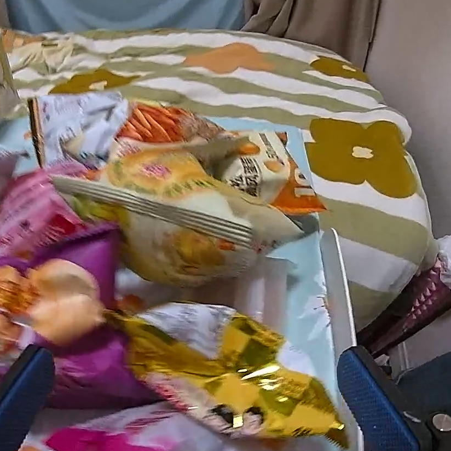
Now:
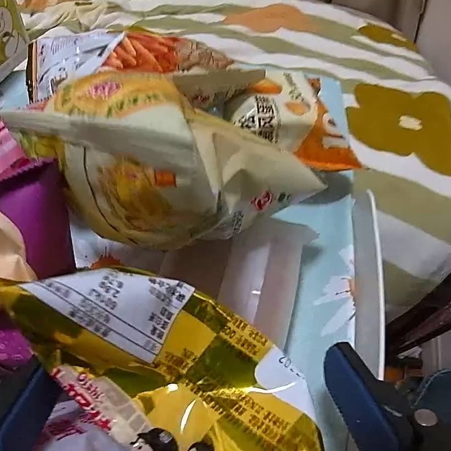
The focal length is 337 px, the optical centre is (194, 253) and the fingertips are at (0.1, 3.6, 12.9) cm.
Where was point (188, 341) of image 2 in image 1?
[232, 344]
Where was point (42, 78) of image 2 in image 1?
[49, 135]
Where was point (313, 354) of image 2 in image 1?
[303, 355]
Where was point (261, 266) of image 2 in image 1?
[260, 293]
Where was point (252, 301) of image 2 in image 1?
[257, 318]
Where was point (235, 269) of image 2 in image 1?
[242, 296]
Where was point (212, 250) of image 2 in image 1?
[222, 284]
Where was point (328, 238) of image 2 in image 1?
[304, 267]
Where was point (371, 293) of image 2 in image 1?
[342, 309]
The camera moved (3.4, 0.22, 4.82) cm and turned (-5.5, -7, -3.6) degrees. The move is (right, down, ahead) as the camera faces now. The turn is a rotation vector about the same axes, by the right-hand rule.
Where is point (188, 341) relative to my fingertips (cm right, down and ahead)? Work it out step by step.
In image 1: (232, 344)
Lens distortion: small
With the camera's turn undone = (232, 344) rotated by (5.5, 7, 3.6) degrees = (268, 315)
Shift in x = 268 - 188 = 80 px
Pixels from centre = 268 - 194 = 74 px
Depth = (focal length · move right - pixels from centre · move ahead) / shift = (337 · 3.4 - 74 · 4.82) / 80 = (1145.8 - 356.68) / 80 = 789.12 / 80 = 9.9 cm
Right of the camera = (x - centre x) · depth / focal length = (188 - 194) · 9.9 / 337 = -0.2 cm
Down from the camera = (y - centre y) · depth / focal length = (341 - 253) · 9.9 / 337 = 2.6 cm
From the fingertips = (right, down, depth) - fingertips = (-0.2, 2.6, 9.9) - (0.1, 3.6, 12.9) = (-0.3, -1.0, -3.0) cm
Would the fingertips close on that exact spot? maybe
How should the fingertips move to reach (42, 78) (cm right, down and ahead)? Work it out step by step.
In image 1: (49, 135)
Lens distortion: too large to triangulate
Depth ≈ 23.2 cm
Right of the camera ≈ -12.6 cm
Down from the camera ≈ -14.6 cm
From the fingertips = (right, down, depth) - fingertips = (-12.6, -14.6, 23.2) - (0.1, 3.6, 12.9) = (-12.7, -18.2, 10.3) cm
Would the fingertips close on that exact spot? no
